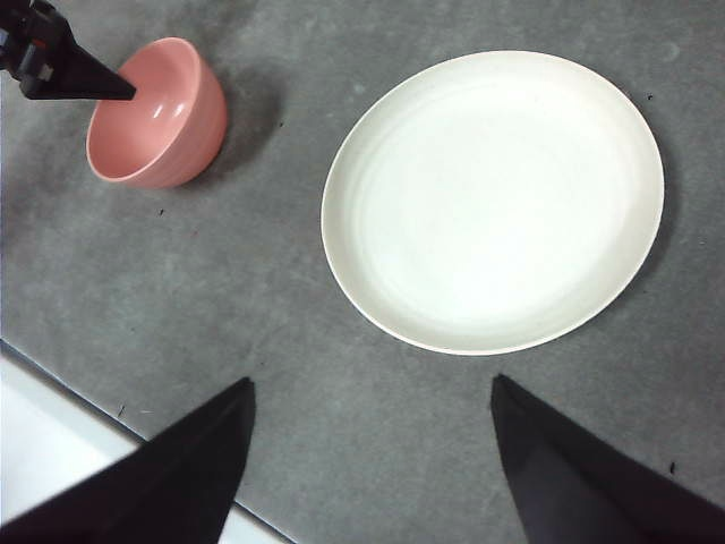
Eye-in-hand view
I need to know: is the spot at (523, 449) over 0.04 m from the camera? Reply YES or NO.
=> YES
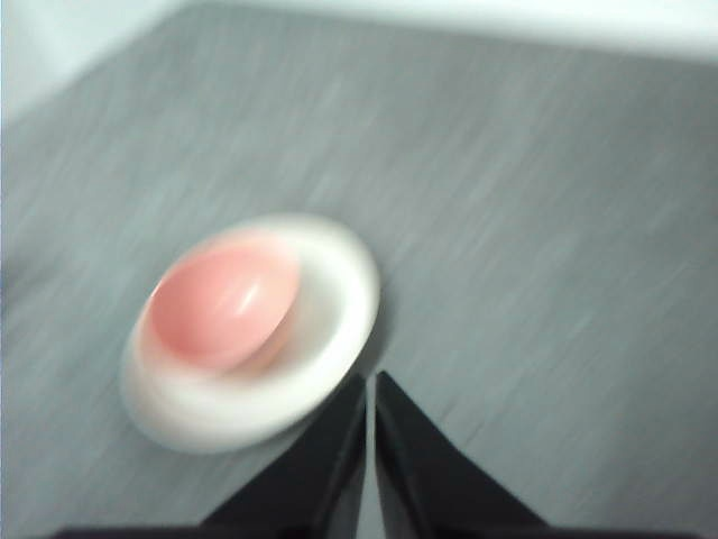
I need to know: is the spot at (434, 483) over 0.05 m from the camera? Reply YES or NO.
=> YES
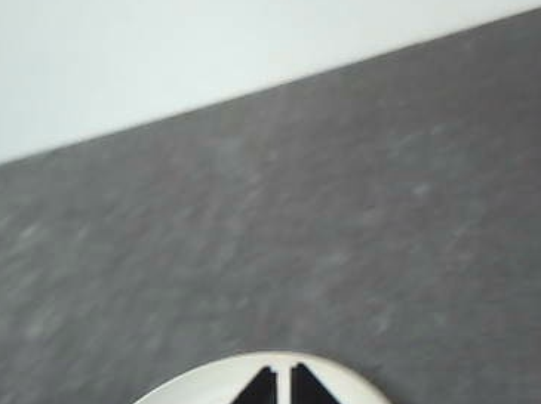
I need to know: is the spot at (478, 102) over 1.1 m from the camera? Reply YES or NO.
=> NO
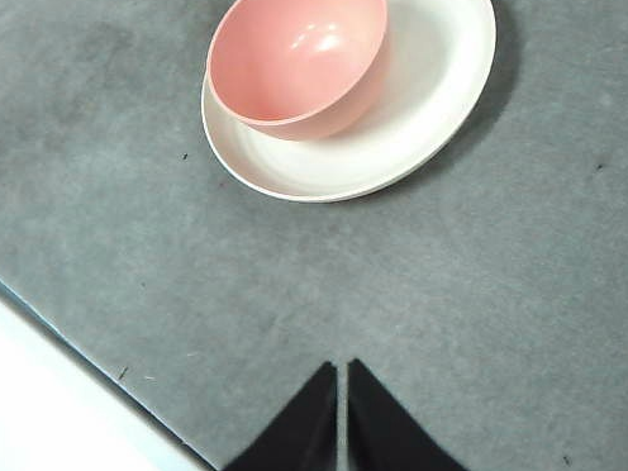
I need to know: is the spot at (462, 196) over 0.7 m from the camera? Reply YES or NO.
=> NO
